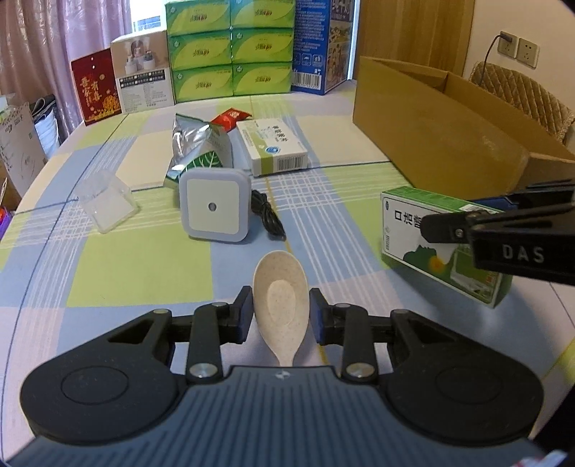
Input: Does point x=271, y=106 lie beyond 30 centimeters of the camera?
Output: Yes
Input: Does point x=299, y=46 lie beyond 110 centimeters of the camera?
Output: No
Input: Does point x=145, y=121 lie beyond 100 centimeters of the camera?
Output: No
